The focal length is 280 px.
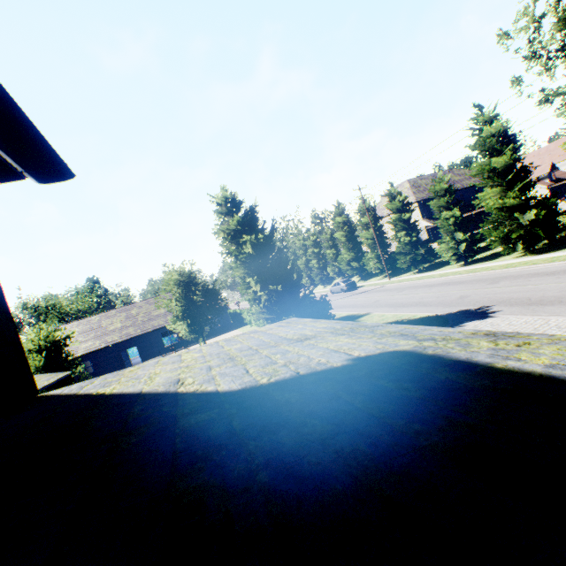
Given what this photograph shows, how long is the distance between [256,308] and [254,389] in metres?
13.7

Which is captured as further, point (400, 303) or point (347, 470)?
point (400, 303)

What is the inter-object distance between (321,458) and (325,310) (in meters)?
14.0

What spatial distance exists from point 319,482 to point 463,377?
1.49 m

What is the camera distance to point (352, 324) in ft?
19.5

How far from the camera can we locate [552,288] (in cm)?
1294

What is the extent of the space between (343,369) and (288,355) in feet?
3.70

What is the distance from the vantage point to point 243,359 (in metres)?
3.81

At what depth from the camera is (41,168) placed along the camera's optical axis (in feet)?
12.7

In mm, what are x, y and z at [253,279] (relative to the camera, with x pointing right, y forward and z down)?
(-1654, 15797, -222)

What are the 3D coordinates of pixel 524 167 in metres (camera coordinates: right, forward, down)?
(17.90, 20.94, -8.54)

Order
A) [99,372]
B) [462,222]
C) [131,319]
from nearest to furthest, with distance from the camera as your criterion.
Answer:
[462,222]
[99,372]
[131,319]

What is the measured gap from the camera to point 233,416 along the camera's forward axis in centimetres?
193

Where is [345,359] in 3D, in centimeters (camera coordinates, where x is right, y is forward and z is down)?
(67, 305, 82)

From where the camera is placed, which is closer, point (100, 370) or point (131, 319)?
point (100, 370)

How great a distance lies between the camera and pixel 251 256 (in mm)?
15250

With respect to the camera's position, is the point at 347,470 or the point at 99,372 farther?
the point at 99,372

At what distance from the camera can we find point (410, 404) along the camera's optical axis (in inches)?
67.9

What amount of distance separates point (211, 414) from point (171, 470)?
653mm

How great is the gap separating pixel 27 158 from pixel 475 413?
5.28 metres

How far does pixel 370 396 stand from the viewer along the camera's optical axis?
1.94 metres

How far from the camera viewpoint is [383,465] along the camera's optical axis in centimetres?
118

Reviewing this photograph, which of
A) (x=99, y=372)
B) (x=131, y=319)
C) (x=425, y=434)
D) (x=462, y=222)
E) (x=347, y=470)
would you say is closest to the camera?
(x=347, y=470)
